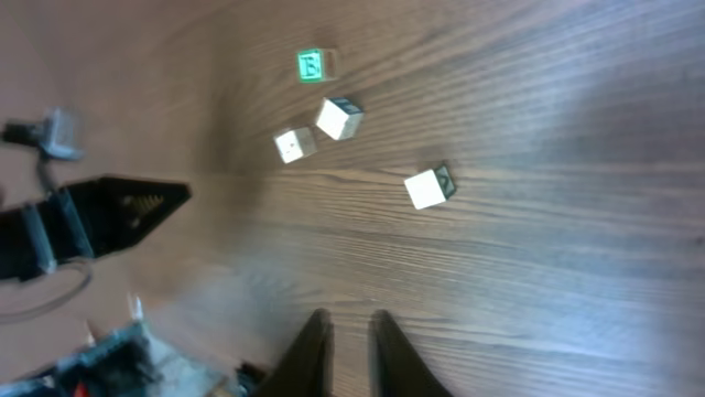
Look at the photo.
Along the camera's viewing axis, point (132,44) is 0.587 m out.
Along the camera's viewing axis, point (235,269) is 0.596 m out.
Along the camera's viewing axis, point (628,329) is 0.281 m out.
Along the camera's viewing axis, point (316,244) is 0.463 m out.
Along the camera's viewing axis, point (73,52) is 0.730 m out.
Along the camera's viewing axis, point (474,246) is 0.338 m out.
